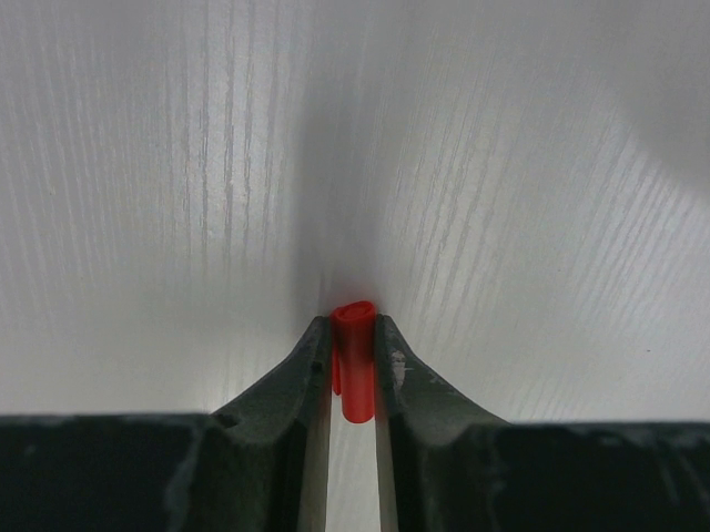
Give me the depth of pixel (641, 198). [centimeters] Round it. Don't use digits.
thirteen centimetres

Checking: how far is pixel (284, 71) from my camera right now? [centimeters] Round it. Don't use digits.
twelve centimetres

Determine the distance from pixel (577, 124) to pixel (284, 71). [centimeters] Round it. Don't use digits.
eight centimetres

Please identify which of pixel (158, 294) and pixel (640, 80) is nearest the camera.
pixel (640, 80)

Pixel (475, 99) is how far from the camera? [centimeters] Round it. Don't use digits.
twelve centimetres

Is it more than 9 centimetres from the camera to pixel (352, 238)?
yes

